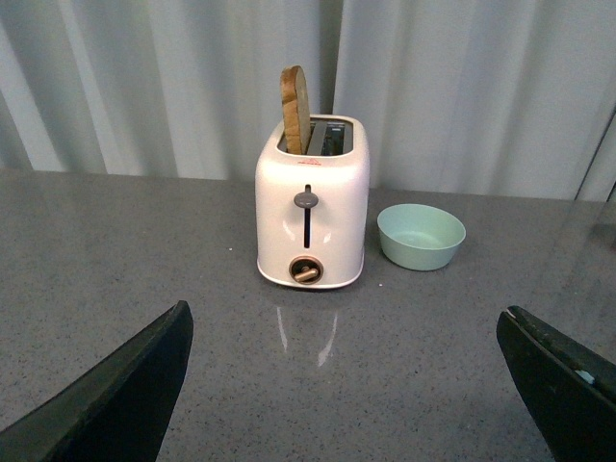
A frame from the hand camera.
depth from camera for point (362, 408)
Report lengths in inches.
13.5 in
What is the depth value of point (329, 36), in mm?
606 mm
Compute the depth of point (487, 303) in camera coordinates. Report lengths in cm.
46.6 cm
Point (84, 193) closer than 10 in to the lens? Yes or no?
No
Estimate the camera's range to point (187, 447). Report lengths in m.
0.309 m
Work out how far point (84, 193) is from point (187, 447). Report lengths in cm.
56.5 cm
